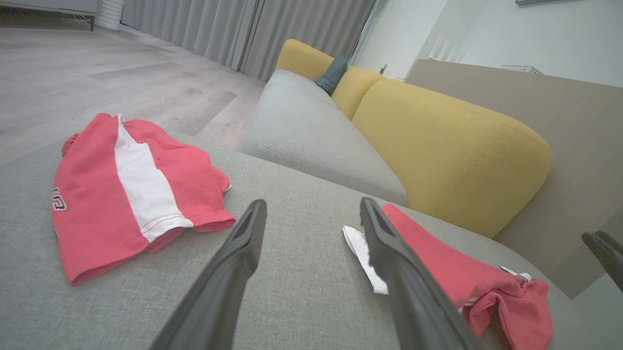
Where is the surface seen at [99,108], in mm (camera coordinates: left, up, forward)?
(1003, 365, 1081)

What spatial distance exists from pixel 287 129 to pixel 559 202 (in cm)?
86.8

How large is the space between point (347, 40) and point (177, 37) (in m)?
2.372

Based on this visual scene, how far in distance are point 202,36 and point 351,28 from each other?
208.3cm

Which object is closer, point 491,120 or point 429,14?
point 491,120

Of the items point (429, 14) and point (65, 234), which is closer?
point (65, 234)

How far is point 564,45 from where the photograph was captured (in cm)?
103.7

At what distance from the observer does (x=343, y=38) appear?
11.109 feet

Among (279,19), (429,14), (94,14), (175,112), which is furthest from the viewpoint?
(279,19)

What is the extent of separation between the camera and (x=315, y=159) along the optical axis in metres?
0.683

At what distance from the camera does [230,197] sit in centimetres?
31.8

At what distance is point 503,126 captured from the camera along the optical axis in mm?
654

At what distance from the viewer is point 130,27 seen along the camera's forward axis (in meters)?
3.033

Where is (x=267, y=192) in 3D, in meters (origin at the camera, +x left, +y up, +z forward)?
(0.067, -0.010, 0.362)

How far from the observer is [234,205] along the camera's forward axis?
306 mm

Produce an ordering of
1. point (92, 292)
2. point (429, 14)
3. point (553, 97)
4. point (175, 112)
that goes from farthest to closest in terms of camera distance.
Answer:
point (429, 14)
point (175, 112)
point (553, 97)
point (92, 292)

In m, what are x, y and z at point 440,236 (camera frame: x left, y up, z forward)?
(-0.261, -0.104, 0.476)

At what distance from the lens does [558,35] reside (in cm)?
107.5

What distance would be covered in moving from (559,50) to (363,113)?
98.8 cm

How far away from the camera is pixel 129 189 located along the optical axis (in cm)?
21.8

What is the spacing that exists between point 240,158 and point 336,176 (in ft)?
1.043

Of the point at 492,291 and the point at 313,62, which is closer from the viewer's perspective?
the point at 492,291

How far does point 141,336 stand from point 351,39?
3.996 metres
